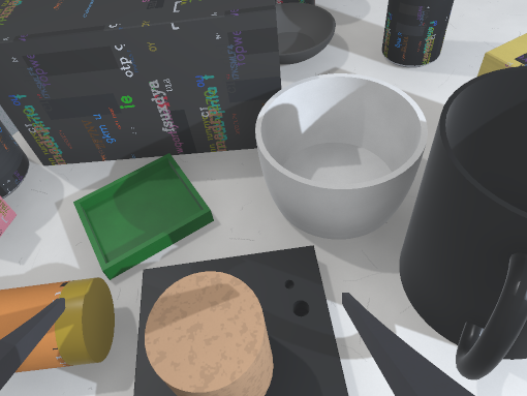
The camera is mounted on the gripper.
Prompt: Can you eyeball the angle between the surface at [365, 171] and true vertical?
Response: 90 deg

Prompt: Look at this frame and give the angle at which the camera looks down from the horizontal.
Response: 52 deg

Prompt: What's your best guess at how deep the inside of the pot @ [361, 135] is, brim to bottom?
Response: 6.0 cm

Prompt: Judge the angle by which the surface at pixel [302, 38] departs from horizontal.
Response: 1 deg

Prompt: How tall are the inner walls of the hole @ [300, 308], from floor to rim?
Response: 1.1 cm

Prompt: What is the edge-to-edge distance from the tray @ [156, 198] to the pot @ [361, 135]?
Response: 4.4 cm

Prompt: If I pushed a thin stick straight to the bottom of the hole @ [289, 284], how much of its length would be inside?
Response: 0.5 cm

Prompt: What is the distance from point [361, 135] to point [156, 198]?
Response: 16.7 cm

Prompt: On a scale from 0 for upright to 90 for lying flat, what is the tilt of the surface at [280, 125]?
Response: 4 deg

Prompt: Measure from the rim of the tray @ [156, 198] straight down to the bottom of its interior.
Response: 1.0 cm

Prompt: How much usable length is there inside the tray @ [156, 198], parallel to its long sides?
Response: 7.6 cm

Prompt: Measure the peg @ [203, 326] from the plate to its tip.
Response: 5.3 cm

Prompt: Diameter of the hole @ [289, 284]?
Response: 0.6 cm

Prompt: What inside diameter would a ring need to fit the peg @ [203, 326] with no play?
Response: 5.4 cm

